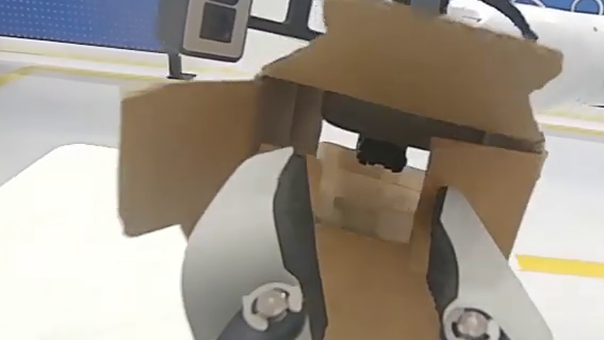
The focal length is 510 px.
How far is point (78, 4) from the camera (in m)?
2.827
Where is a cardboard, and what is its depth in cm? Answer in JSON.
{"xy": [392, 74], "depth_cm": 11.0}
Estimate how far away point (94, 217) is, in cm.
53.1
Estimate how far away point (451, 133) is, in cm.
14.3
